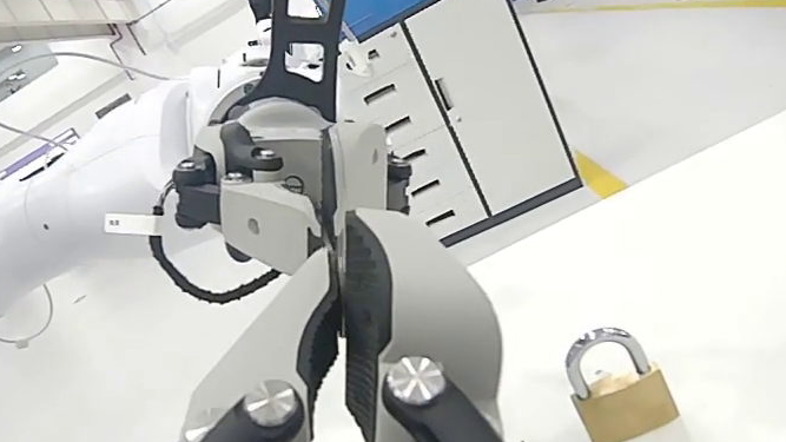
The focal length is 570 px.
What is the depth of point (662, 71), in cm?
285.2
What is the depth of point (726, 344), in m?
0.293
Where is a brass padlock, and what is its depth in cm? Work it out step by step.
Pixel: (620, 407)
Edges: (574, 401), (656, 366)
Size in the image = sqrt((656 - 574)^2 + (401 - 366)^2) = 89 px
Physical size: about 4.2 cm
Depth = focal length * physical size / size in the image = 570 * 4.2 / 89 = 26.9 cm
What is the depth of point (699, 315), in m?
0.322
